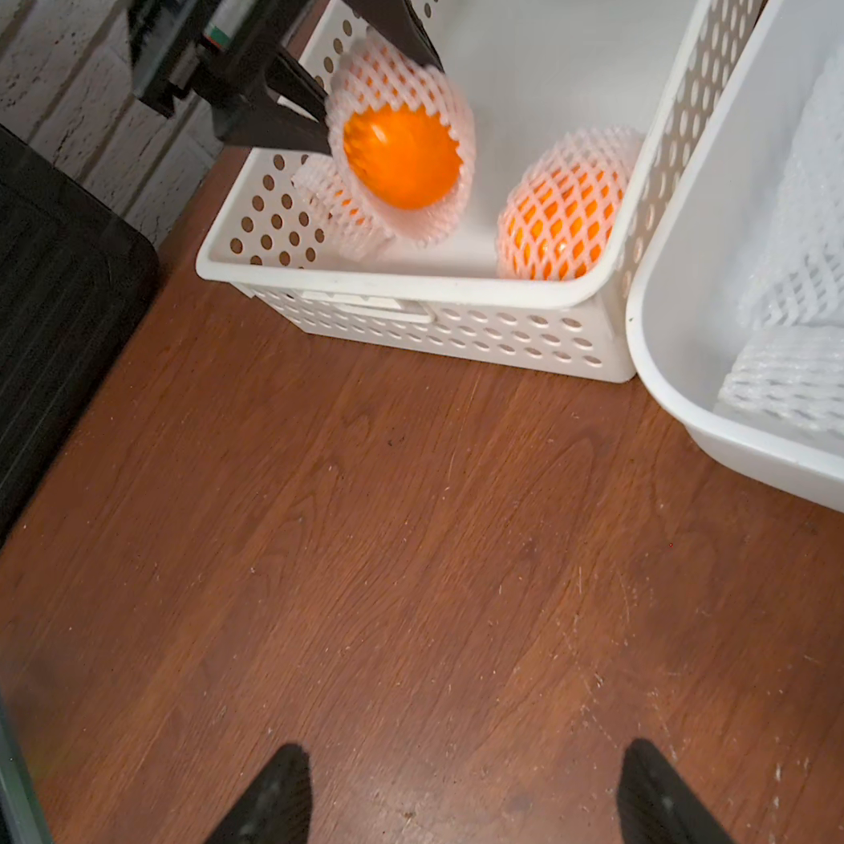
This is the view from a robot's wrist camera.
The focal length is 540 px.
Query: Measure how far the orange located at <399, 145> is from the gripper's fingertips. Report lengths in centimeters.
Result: I'd put it at 23.0 cm.
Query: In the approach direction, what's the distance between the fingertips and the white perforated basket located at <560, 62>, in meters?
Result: 0.342 m from the fingertips.
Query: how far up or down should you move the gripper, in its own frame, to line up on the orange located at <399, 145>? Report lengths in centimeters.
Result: The TCP, moving up or down in the gripper's frame to center on the orange located at <399, 145>, needs to go 9.9 cm up.
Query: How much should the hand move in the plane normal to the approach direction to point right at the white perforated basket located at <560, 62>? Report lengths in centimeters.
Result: The gripper should go 5.5 cm to the right and 14.8 cm up.
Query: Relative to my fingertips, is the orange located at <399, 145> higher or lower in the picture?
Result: The orange located at <399, 145> is higher in the picture.
